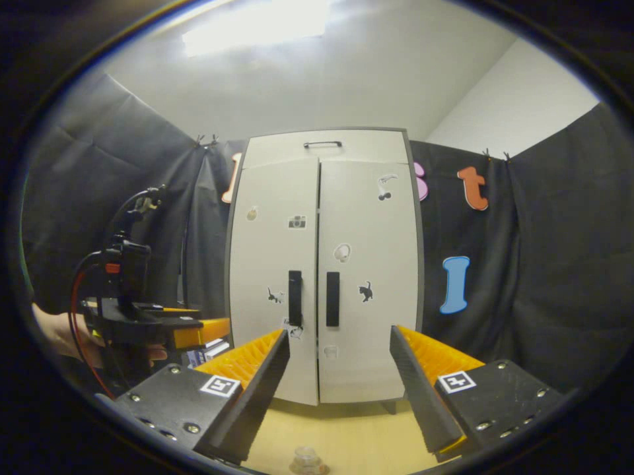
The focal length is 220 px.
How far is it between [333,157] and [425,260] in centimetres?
64.1

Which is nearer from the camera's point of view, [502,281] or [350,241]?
[350,241]

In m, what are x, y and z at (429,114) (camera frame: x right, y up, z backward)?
(1.265, 1.660, -1.822)

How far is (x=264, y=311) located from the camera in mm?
516

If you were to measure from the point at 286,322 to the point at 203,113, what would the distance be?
258.2 cm

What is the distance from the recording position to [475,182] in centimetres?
87.0

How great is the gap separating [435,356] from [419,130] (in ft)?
9.63

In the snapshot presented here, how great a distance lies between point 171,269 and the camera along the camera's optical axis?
81.2 centimetres

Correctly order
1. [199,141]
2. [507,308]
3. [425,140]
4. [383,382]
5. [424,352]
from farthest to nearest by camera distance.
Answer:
[425,140] > [199,141] > [507,308] > [383,382] > [424,352]

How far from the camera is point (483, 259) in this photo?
81.3 cm

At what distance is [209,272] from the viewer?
0.94 meters

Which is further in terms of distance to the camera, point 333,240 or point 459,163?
point 459,163

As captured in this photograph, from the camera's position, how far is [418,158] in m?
0.93

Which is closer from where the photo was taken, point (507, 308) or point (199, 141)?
point (507, 308)

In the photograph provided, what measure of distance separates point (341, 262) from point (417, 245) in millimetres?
206

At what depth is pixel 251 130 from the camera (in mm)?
2283

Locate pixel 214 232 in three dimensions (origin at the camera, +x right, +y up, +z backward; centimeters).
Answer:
(-51.6, 3.0, -98.1)

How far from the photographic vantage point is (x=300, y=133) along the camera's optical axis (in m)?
0.62

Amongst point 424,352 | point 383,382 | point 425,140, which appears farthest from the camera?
point 425,140

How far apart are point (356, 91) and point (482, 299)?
7.413 feet

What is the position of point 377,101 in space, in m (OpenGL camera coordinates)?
(0.600, 1.667, -1.760)

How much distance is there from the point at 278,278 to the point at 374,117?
2406 millimetres

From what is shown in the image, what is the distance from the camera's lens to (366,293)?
0.49 meters
